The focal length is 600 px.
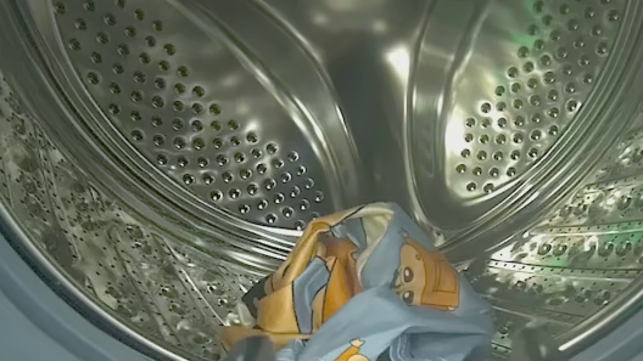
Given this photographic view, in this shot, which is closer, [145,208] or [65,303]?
[65,303]

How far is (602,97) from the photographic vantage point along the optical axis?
1.672ft

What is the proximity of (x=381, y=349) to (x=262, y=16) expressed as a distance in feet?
0.996

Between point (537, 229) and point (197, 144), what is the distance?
0.314 meters

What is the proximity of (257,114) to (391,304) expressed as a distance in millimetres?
281

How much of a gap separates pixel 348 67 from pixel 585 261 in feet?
0.815

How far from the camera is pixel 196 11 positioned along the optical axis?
19.70 inches

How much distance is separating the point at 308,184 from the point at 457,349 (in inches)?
11.41

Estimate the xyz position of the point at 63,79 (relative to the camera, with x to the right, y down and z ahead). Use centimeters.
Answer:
(-20.7, -8.1, 52.7)

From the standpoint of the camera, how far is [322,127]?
537 mm

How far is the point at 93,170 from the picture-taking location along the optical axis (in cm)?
53.3

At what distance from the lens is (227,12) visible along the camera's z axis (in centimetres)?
49.6

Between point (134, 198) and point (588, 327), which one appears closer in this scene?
point (588, 327)

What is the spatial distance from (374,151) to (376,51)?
89 millimetres

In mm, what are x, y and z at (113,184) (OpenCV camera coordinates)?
(-177, 4, 546)

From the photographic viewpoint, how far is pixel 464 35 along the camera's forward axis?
0.486 m

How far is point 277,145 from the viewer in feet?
1.819

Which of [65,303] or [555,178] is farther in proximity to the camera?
[555,178]

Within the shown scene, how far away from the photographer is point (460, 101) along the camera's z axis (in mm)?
516

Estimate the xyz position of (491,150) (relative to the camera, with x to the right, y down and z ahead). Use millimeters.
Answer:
(156, -29, 543)

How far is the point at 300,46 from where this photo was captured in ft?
1.643
